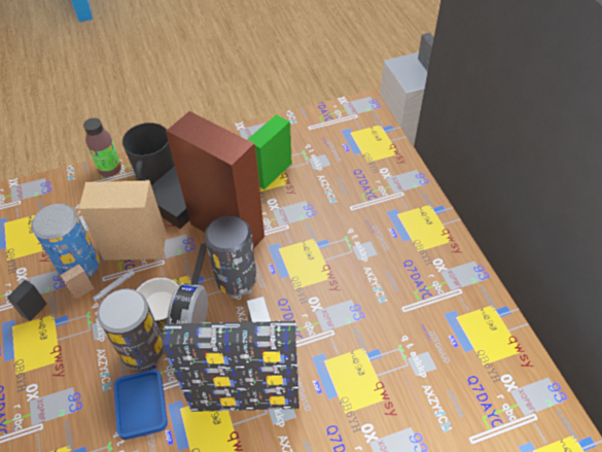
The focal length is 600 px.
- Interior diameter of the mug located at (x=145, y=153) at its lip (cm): 8
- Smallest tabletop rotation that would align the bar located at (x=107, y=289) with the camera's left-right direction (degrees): 45
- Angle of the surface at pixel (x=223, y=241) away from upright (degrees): 90
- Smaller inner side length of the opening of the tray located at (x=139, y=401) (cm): 6
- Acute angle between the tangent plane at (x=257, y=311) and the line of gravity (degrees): 90
